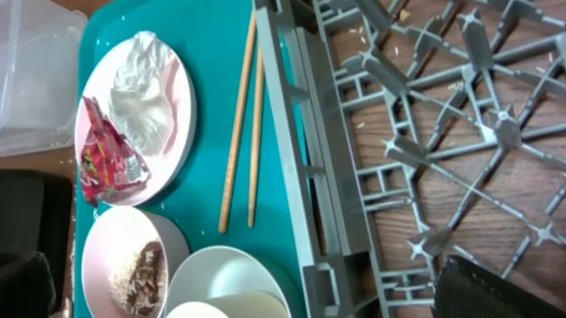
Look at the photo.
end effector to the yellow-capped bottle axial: no yellow-capped bottle in this image
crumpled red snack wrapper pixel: 104,150
